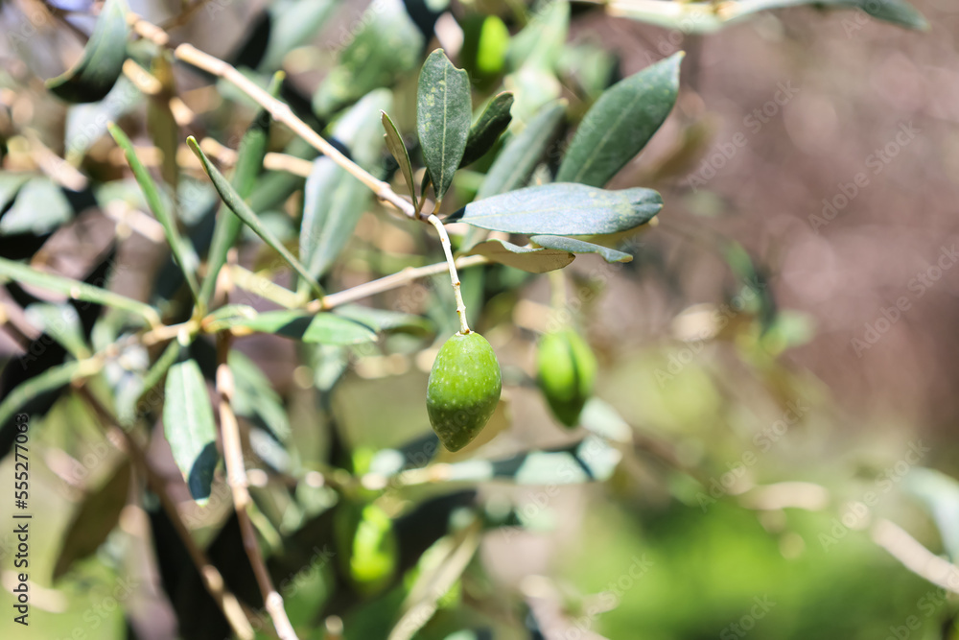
* **the fruit stalk at 452,272 major axis length:** 2.1cm
* **proximity winner the narrow green leaf at 242,188 vs the sunlit leaf at 563,209:** the sunlit leaf
* **the narrow green leaf at 242,188 actual length:** 5.3cm
* **camera depth of the fruit stalk at 452,272:** 14.5cm
* **true width of the sunlit leaf at 563,209:** 0.9cm
